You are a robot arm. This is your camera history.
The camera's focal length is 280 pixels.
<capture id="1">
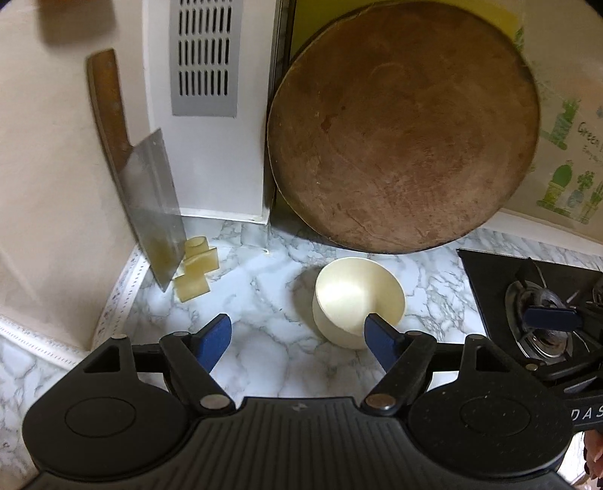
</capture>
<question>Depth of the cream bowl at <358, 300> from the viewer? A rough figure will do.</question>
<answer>Its depth is about 0.39 meters.</answer>
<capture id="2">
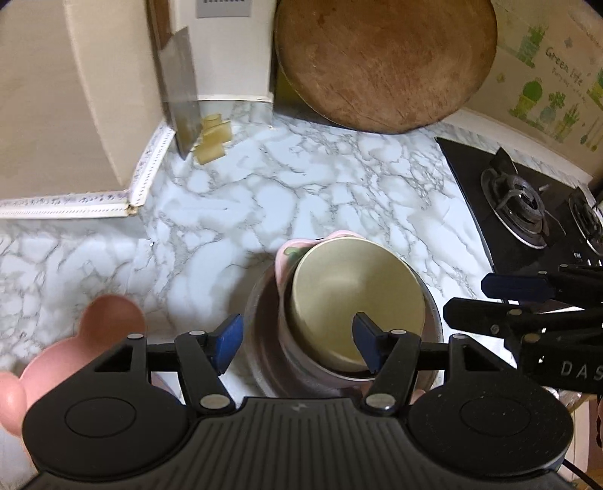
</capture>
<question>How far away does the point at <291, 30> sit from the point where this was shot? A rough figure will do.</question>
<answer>0.32 meters, roughly.</answer>
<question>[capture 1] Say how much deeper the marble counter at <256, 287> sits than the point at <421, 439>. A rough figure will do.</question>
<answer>About 0.34 meters.</answer>
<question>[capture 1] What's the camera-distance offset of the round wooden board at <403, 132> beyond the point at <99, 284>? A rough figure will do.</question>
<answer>The round wooden board at <403, 132> is farther by 0.06 meters.</answer>
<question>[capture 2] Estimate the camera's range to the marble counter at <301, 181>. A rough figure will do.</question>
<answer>The camera is 0.41 meters from the marble counter at <301, 181>.</answer>
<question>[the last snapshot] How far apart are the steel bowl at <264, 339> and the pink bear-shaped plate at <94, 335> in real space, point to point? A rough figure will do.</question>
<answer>Around 0.17 meters.</answer>
